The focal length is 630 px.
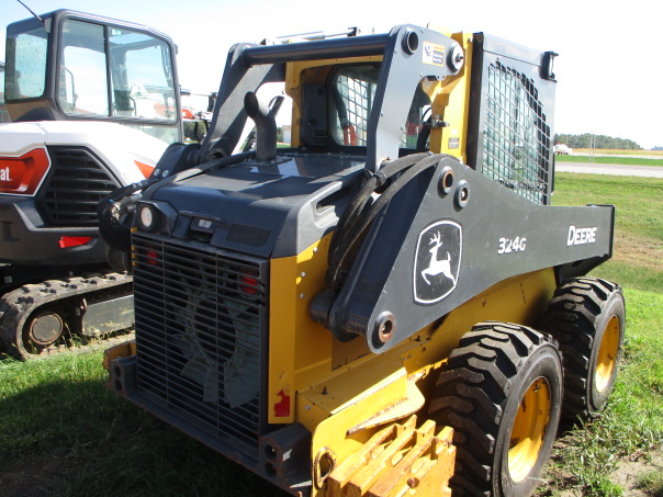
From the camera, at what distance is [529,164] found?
3.98 metres

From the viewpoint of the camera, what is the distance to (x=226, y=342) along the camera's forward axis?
107 inches

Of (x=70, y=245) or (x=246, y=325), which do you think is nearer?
(x=246, y=325)

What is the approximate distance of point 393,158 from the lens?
289 cm

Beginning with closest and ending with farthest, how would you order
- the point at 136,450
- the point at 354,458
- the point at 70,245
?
the point at 354,458 → the point at 136,450 → the point at 70,245

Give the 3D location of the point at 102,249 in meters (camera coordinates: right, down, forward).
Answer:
(-2.01, 0.01, 5.51)

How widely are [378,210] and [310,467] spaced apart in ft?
3.49

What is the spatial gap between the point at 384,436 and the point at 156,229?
1.42 meters

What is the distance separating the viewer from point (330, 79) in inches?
158

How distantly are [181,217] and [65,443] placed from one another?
6.00ft

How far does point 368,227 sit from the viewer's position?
2656 millimetres

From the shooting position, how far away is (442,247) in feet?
8.85

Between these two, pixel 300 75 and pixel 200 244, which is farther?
pixel 300 75

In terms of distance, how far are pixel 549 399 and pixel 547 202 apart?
4.58 ft

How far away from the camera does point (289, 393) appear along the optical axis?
2.57 metres

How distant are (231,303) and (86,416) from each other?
193cm

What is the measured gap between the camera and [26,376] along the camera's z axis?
183 inches

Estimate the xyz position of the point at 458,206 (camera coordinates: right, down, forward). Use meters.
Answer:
(0.56, -0.18, 2.74)

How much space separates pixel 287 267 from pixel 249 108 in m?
1.08

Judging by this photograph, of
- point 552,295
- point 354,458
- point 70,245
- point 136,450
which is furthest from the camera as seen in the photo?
point 70,245

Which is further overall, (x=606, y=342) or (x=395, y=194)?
(x=606, y=342)

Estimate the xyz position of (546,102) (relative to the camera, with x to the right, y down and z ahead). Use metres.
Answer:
(1.40, -0.95, 4.08)

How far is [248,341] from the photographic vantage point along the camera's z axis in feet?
8.61
